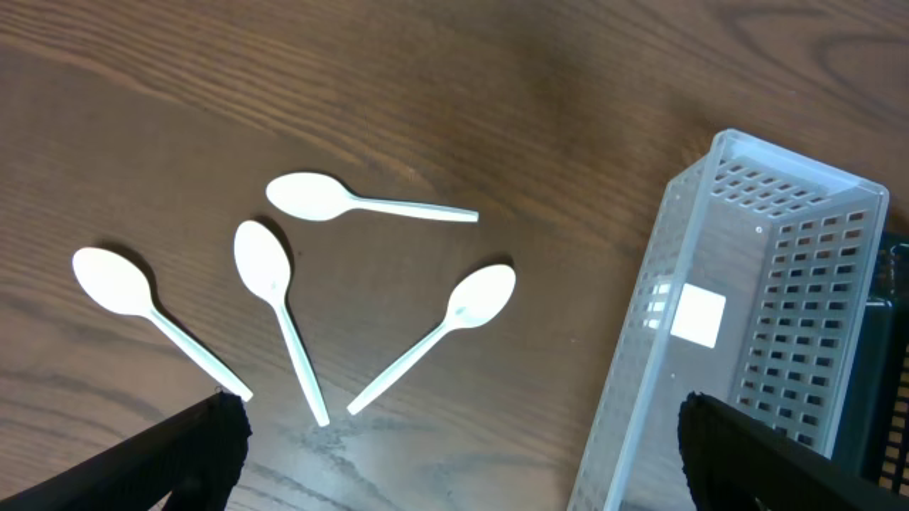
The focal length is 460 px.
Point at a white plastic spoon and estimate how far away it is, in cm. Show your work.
Pixel: (307, 193)
Edge pixels: (268, 189), (469, 222)
Apparent size = sqrt((469 - 268)^2 + (222 - 189)^2) = 204 px
Physical size ≈ 16.4 cm
Depth = focal length * physical size / apparent size = 460 * 16.4 / 204 = 37.0 cm
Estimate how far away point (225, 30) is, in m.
0.39
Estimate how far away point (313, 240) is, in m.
0.37
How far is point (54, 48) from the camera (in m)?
0.38
